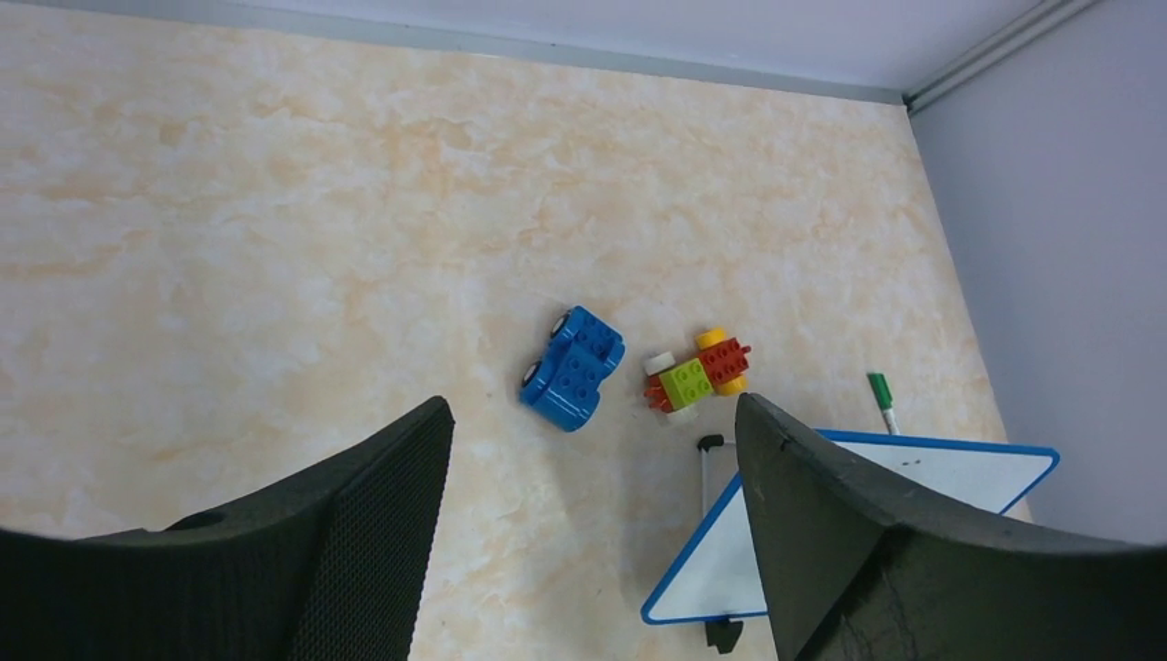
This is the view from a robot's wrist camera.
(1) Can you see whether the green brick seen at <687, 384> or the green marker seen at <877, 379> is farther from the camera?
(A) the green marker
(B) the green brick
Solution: A
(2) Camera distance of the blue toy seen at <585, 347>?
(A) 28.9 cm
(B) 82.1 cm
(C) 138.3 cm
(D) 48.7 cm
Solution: D
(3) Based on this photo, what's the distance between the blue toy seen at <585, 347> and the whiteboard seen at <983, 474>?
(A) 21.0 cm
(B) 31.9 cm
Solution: B
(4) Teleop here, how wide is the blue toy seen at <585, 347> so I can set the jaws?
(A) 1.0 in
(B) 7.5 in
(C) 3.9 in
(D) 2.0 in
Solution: D
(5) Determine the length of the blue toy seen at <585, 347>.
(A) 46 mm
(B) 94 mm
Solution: B
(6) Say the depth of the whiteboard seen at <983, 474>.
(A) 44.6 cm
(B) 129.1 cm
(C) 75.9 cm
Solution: A
